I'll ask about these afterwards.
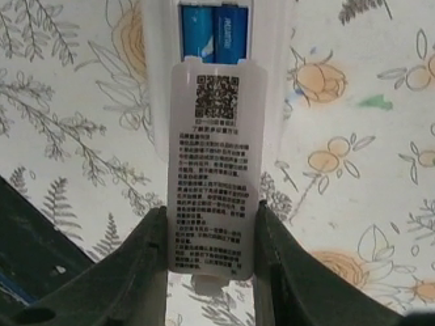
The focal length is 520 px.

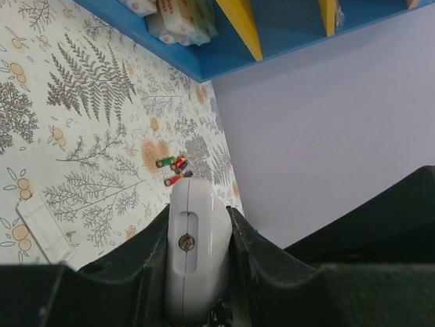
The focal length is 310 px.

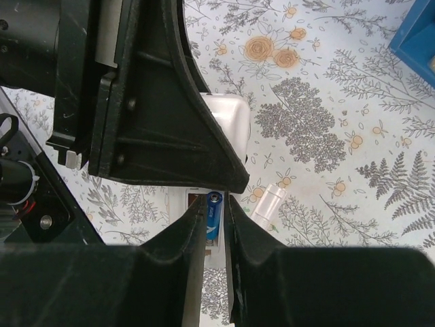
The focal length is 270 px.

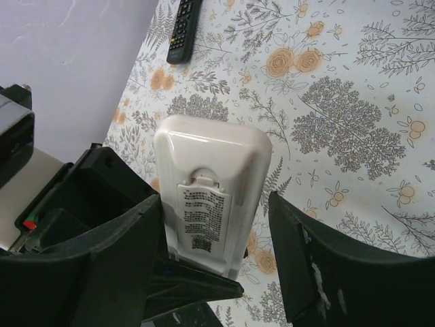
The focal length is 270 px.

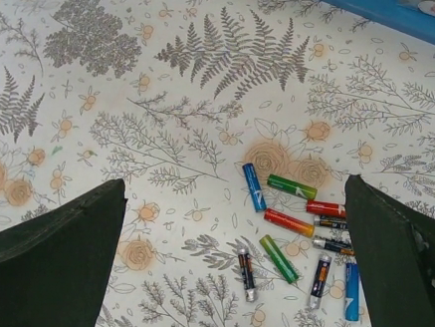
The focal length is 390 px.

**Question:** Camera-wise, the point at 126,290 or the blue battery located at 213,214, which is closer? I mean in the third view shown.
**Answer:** The point at 126,290

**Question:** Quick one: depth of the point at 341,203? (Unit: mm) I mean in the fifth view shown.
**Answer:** About 330 mm

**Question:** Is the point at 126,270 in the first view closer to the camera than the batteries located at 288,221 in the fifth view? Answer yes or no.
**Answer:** Yes

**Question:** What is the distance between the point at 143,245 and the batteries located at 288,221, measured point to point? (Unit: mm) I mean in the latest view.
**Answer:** About 133 mm

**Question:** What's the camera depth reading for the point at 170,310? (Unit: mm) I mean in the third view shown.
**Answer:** About 57 mm

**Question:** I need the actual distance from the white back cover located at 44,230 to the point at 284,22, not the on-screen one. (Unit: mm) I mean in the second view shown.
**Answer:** About 554 mm

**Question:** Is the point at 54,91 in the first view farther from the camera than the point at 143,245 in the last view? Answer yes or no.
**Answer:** No

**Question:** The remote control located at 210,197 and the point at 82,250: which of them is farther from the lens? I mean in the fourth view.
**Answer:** The remote control located at 210,197

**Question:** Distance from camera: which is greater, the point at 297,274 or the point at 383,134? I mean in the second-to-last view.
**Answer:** The point at 383,134

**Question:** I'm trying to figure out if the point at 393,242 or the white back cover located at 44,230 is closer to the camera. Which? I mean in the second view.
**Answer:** The point at 393,242

